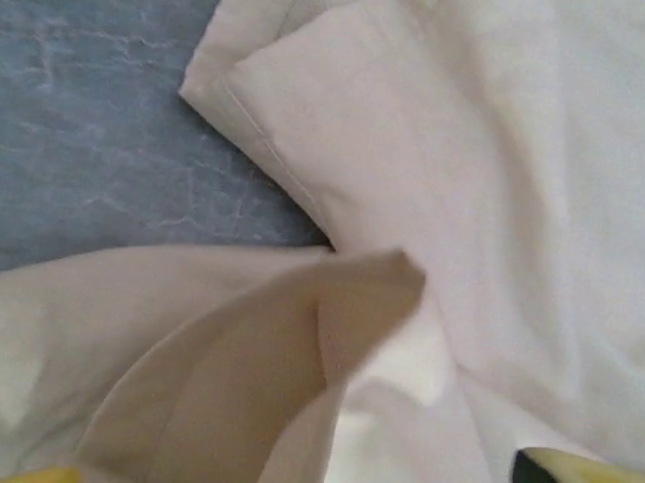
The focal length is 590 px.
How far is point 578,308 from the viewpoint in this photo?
25.3 centimetres

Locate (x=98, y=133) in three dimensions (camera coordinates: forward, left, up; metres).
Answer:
(0.178, 0.069, 0.034)

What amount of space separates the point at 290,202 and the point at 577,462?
135mm

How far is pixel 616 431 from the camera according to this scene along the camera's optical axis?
259mm

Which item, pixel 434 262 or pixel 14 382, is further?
pixel 434 262

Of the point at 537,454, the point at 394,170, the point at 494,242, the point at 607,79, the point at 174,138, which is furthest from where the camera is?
the point at 607,79

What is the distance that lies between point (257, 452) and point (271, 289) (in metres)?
0.050

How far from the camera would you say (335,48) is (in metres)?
0.206

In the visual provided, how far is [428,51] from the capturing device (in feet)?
0.739

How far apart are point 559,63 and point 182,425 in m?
0.206

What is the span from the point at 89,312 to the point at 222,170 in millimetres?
62

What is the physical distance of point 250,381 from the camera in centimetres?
17.4

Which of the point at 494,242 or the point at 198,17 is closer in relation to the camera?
the point at 198,17

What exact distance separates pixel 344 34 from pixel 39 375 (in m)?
0.150

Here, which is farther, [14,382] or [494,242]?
[494,242]

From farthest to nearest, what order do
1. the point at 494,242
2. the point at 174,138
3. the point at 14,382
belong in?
the point at 494,242 → the point at 174,138 → the point at 14,382

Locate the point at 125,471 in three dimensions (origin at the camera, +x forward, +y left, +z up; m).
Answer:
(0.165, 0.058, -0.067)

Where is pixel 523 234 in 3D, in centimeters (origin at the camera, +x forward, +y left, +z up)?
(23.7, -8.0, 0.3)

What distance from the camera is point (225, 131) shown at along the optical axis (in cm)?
18.9

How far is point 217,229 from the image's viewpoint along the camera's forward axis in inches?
7.58

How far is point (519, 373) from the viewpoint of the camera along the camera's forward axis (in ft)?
0.778

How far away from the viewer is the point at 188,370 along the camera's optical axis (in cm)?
17.1

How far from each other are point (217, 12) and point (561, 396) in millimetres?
199
